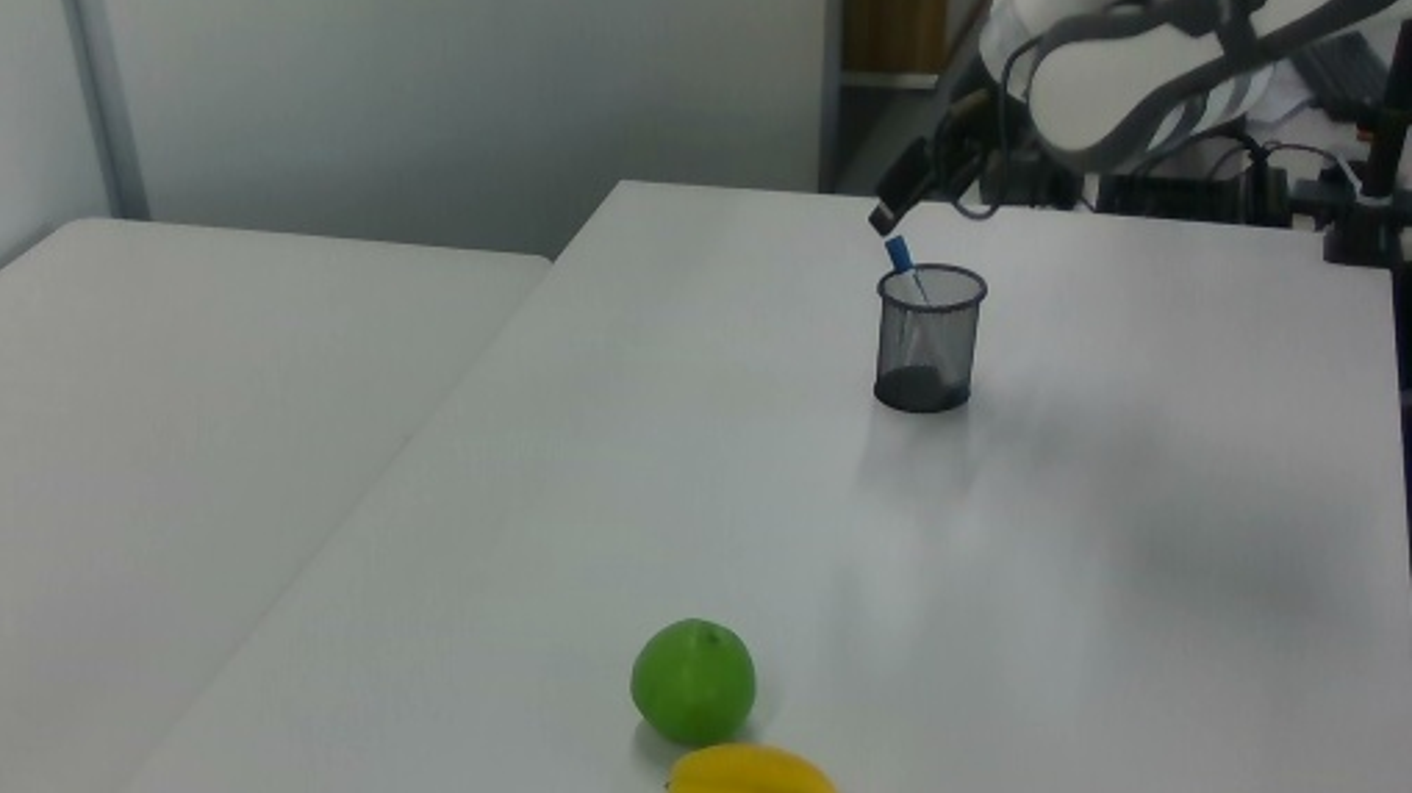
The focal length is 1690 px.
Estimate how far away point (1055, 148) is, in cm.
110.6
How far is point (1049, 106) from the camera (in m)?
1.089
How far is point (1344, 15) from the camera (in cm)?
95.3
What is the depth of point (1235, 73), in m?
1.007
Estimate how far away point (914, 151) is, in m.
1.279
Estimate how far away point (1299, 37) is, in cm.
97.3
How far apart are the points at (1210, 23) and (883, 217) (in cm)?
36.9
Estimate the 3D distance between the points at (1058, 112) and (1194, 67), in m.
0.090
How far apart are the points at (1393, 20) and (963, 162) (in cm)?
38.0
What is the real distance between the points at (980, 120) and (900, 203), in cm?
8.5
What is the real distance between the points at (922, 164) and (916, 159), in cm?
0.6
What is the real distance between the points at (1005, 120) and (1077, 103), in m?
0.182
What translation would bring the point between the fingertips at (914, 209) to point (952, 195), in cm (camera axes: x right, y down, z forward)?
3.6, -1.5, 1.5
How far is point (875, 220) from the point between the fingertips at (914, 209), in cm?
5.5
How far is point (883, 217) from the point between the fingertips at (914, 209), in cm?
5.9
